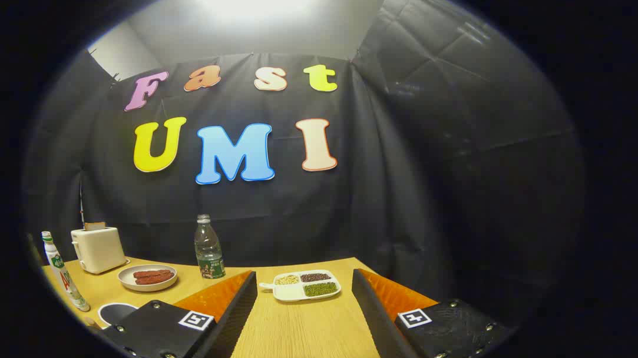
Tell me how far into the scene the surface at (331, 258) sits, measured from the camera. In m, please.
Maybe 0.811 metres.
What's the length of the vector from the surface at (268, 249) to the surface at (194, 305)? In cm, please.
Looks like 72.6 centimetres.
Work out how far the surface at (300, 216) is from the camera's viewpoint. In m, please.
Approximately 0.811 metres.
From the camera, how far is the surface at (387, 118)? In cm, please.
Around 88.6 centimetres.
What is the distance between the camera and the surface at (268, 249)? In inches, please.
About 28.7 inches from the camera.
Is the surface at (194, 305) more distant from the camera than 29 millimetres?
yes
